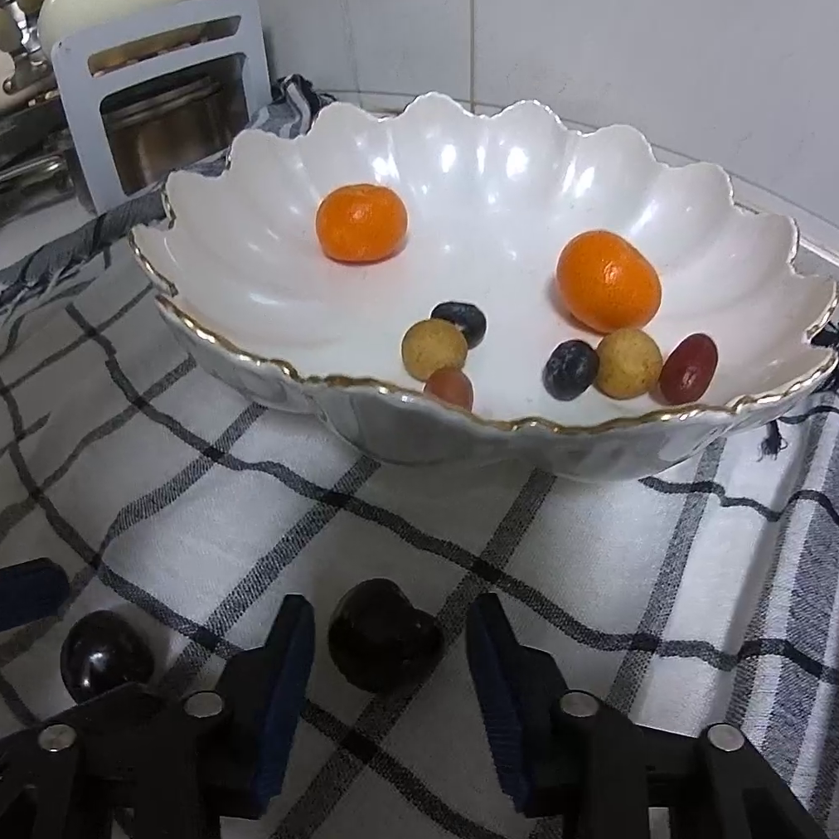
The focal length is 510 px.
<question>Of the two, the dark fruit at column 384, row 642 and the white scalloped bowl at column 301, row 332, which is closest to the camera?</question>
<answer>The dark fruit.</answer>
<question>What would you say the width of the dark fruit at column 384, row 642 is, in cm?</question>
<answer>Approximately 2.7 centimeters.</answer>
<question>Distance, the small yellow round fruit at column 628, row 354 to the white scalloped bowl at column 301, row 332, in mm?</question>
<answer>Approximately 128 millimeters.</answer>
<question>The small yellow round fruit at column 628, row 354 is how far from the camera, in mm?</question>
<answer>Approximately 163 millimeters.</answer>
